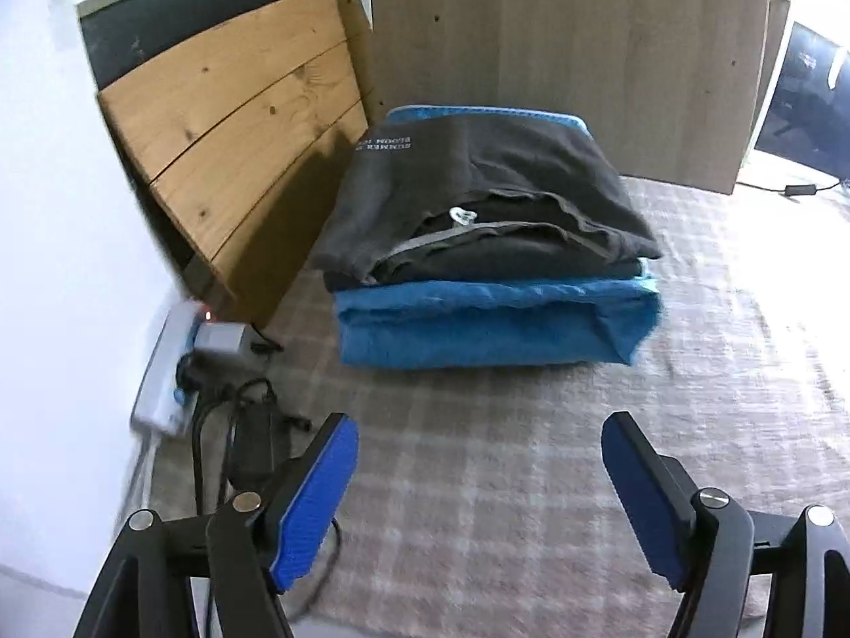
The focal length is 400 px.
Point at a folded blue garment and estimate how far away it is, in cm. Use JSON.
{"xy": [493, 323], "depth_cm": 29.2}
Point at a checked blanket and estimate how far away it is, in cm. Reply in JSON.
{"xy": [486, 487], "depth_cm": 26.2}
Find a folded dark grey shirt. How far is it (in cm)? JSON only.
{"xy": [486, 192], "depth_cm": 31.0}
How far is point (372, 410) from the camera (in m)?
0.299
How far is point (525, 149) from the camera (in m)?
0.362
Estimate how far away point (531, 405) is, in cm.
30.4
